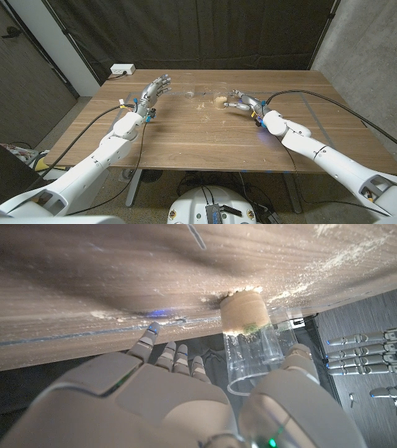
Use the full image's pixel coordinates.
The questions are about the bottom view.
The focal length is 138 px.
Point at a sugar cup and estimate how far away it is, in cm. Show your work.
Position in the image: (253, 342)
Opposite edges: (224, 344), (277, 340)
Span in pixels = sqrt((277 - 224)^2 + (344 - 340)^2) = 53 px
Actual span ≈ 6.8 cm
Depth = focal length * actual span / span in pixels = 138 * 6.8 / 53 = 17.7 cm
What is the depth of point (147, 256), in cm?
9.3
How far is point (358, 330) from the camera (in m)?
1.38
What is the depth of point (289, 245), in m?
0.12
